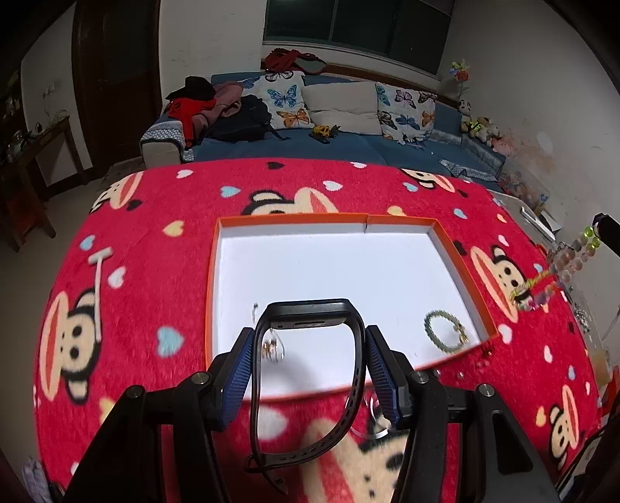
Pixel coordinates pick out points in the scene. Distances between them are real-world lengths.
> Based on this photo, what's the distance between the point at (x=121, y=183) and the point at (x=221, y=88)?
48.3 inches.
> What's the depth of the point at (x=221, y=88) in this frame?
42.8 inches.
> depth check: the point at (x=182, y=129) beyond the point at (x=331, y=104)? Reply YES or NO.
NO.
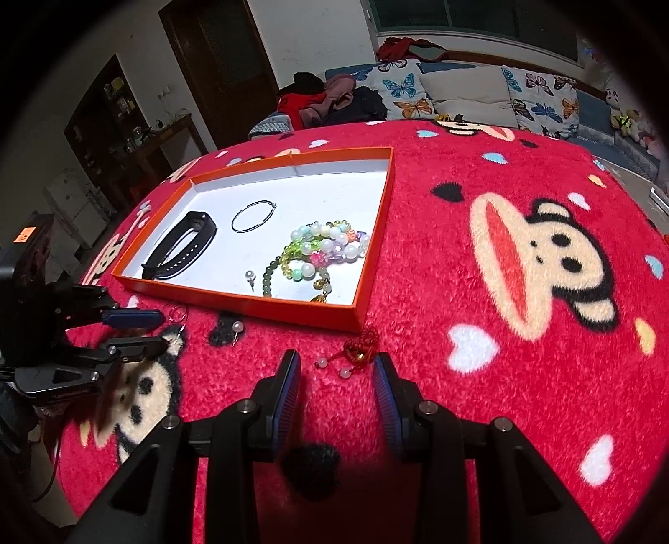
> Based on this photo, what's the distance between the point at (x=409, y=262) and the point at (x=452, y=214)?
2.7 inches.
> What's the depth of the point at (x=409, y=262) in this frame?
7.0 inches.
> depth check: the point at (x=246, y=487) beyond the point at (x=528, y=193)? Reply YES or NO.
NO.
